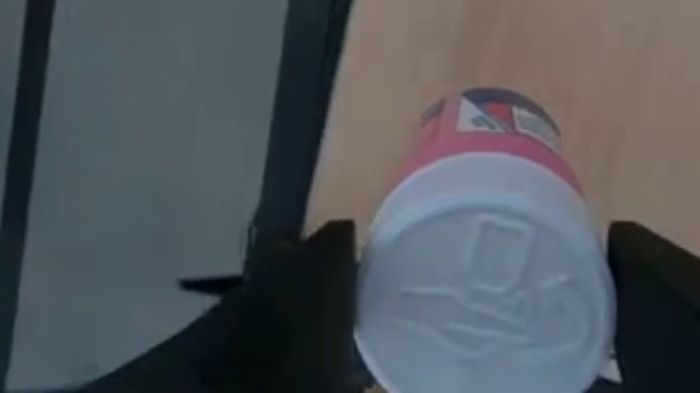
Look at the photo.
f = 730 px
what is distance of the spot at (153, 237) to the camera
(in inches)
=> 56.5in.
what is distance of the pink bottle located at (481, 313) to the camera
(in inches)
=> 3.9in.
what is distance of the spot at (434, 184) to the camera
(in inches)
=> 3.8in.
what is distance of the spot at (363, 179) to the camera
(in inches)
=> 8.5in.
what is distance of the spot at (81, 168) to the camera
(in inches)
=> 57.4in.
what is distance of the spot at (676, 295) to the camera
(in inches)
=> 3.1in.
Work out whether the spot at (584, 269) or the spot at (656, 56) is the more distant one.
=> The spot at (656, 56).
